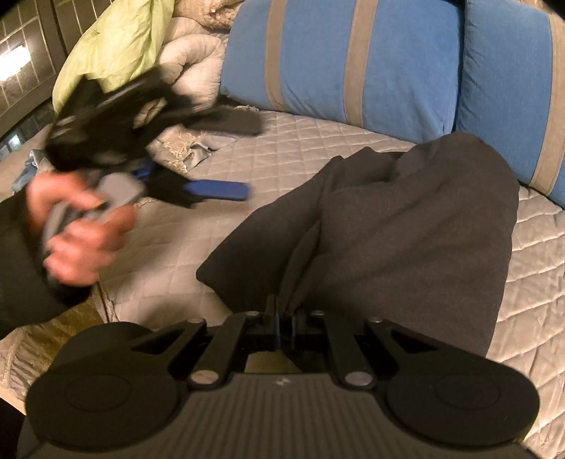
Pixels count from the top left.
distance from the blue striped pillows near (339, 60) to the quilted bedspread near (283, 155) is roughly 8.9 in
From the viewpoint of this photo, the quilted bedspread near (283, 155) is 18.6 in away.
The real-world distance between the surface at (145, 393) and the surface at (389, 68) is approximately 20.3 in.
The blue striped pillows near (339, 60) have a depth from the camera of 16.4 in.
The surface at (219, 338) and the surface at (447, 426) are 2.7 in apart.
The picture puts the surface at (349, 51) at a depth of 15.6 in.
